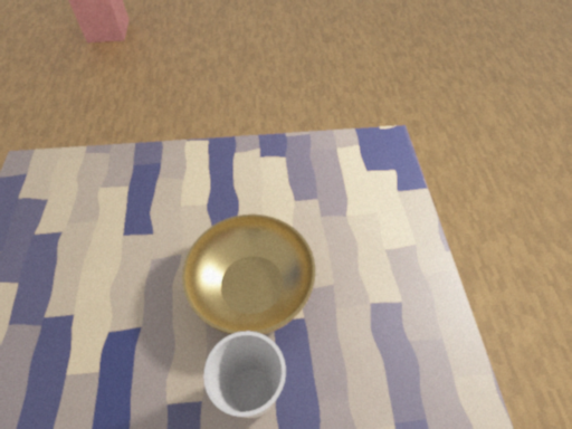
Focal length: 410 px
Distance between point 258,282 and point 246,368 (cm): 9.5
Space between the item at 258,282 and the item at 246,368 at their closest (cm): 1.5
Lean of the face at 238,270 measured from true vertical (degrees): 90
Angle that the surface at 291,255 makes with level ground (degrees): 40
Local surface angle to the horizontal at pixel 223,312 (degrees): 31
